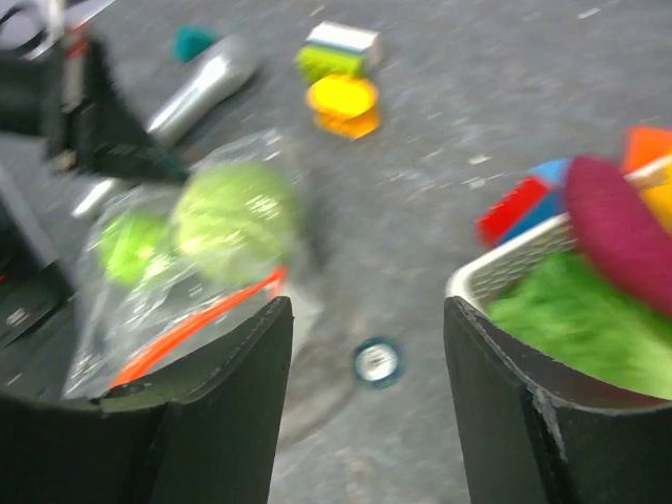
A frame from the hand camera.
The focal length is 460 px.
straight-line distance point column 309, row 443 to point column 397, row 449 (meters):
0.067
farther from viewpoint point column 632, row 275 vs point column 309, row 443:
point column 309, row 443
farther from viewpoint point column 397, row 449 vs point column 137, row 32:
point column 137, row 32
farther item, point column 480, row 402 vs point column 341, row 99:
point column 341, row 99
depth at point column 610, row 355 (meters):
0.226
